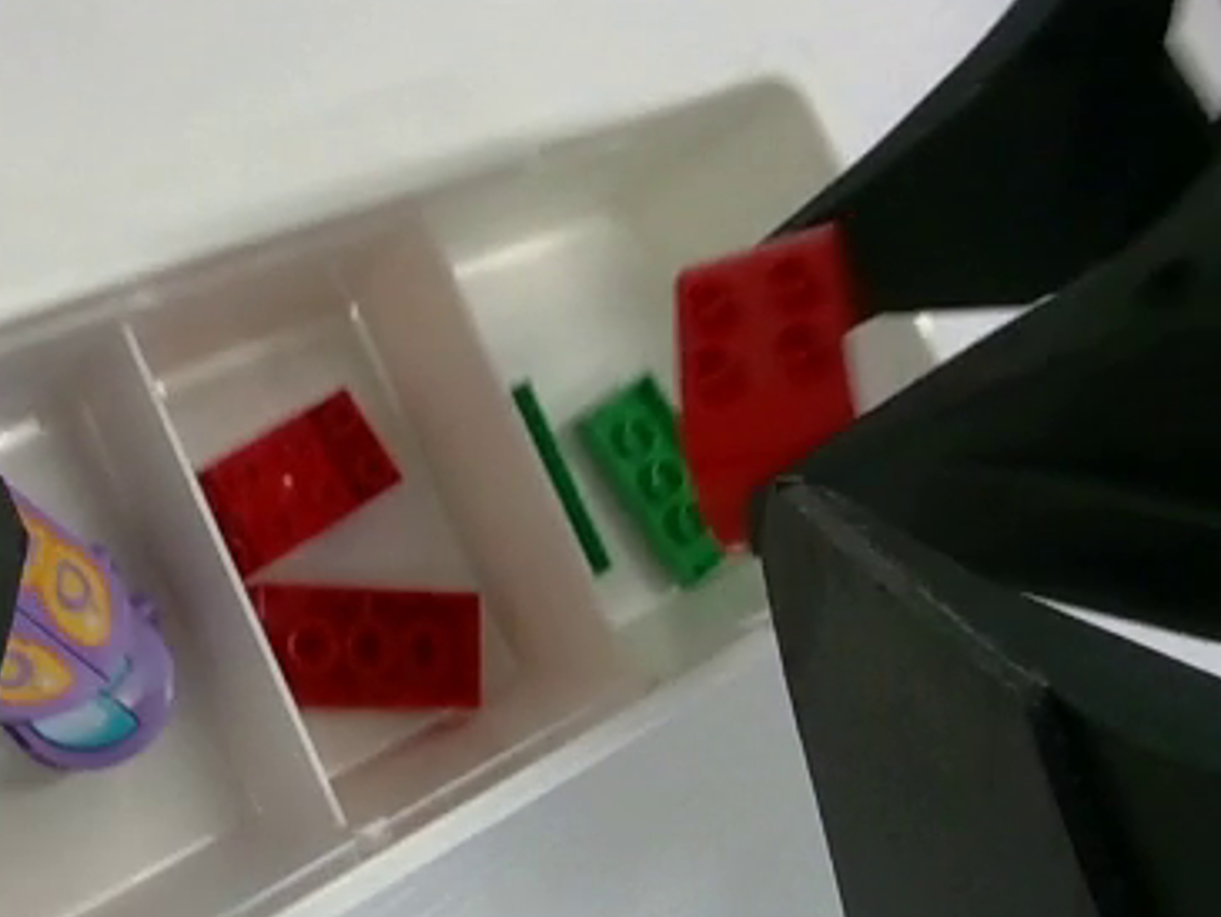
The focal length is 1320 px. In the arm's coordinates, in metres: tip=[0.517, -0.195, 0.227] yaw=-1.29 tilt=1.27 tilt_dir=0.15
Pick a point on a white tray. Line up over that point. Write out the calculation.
White tray: at (108, 895)
Where the gripper would land: (113, 701)
Gap right in the picture ~ 0.008 m
Gap up in the picture ~ -0.043 m
Picture right, in the arm's axes = (cos(yaw), sin(yaw)) = (cos(-1.29), sin(-1.29)) = (0.277, -0.961)
Picture up, in the arm's axes = (-sin(yaw), cos(yaw)) = (0.961, 0.277)
Move = gap right * picture right + gap up * picture up = 0.008 * (0.277, -0.961) + (-0.043) * (0.961, 0.277) = (-0.039, -0.020) m
Target = tip + move = (0.517, -0.195) + (-0.039, -0.020) = (0.478, -0.215) m
Length of the move = sqrt((-0.039)**2 + (-0.020)**2) = 0.044 m
Lined up to begin with (within 0.02 m)? 0.044 >= 0.02, so no
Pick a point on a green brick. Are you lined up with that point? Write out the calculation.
Green brick: at (627, 433)
Where the gripper would land: (113, 701)
Gap right in the picture ~ 0.158 m
Gap up in the picture ~ 0.091 m
Picture right, in the arm's axes = (cos(yaw), sin(yaw)) = (cos(-1.29), sin(-1.29)) = (0.277, -0.961)
Picture up, in the arm's axes = (-sin(yaw), cos(yaw)) = (0.961, 0.277)
Move = gap right * picture right + gap up * picture up = 0.158 * (0.277, -0.961) + 0.091 * (0.961, 0.277) = (0.131, -0.127) m
Target = tip + move = (0.517, -0.195) + (0.131, -0.127) = (0.648, -0.322) m
Length of the move = sqrt(0.131**2 + (-0.127)**2) = 0.182 m
Lined up (within 0.02 m)? 0.182 >= 0.02, so no
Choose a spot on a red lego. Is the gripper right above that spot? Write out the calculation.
Red lego: at (761, 316)
Where the gripper would land: (113, 701)
Gap right in the picture ~ 0.097 m
Gap up in the picture ~ 0.061 m
Picture right, in the arm's axes = (cos(yaw), sin(yaw)) = (cos(-1.29), sin(-1.29)) = (0.277, -0.961)
Picture up, in the arm's axes = (-sin(yaw), cos(yaw)) = (0.961, 0.277)
Move = gap right * picture right + gap up * picture up = 0.097 * (0.277, -0.961) + 0.061 * (0.961, 0.277) = (0.085, -0.076) m
Target = tip + move = (0.517, -0.195) + (0.085, -0.076) = (0.602, -0.271) m
Length of the move = sqrt(0.085**2 + (-0.076)**2) = 0.114 m
Lined up (within 0.02 m)? 0.114 >= 0.02, so no
